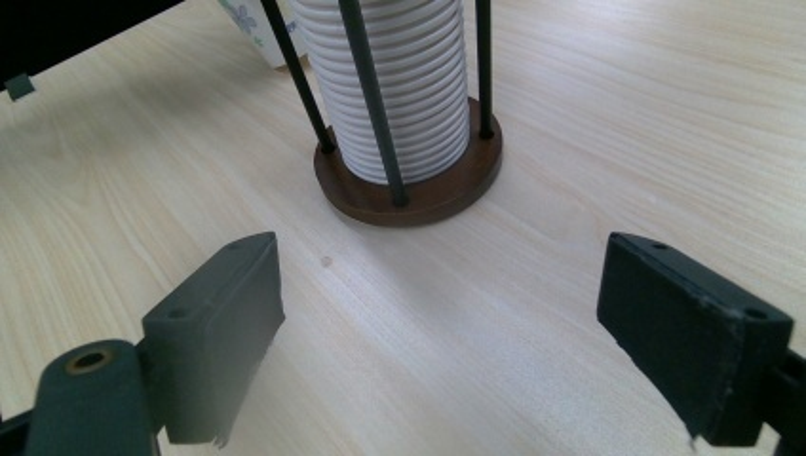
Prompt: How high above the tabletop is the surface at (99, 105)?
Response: Roughly 0.0 inches

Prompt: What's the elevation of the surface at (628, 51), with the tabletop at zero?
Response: Roughly 0.0 inches

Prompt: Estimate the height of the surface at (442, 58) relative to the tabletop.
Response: Roughly 2.8 inches

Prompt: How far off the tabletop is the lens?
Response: Roughly 6.5 inches

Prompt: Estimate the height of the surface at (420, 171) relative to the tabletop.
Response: Roughly 0.8 inches

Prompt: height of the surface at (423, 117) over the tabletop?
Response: Roughly 1.9 inches

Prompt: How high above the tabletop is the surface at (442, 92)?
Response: Roughly 2.2 inches

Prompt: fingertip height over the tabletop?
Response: Roughly 2.9 inches

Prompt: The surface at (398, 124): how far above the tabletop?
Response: Roughly 1.9 inches

